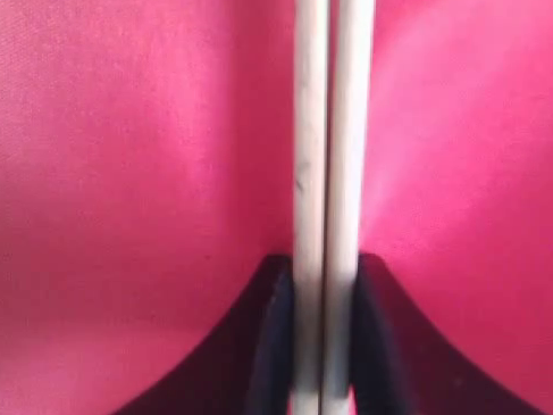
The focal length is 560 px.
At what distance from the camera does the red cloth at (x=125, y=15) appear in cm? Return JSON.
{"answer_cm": 9.8}
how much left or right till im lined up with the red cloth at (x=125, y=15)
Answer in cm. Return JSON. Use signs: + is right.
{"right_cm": -3.5}
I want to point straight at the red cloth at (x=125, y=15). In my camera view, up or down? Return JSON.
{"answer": "up"}
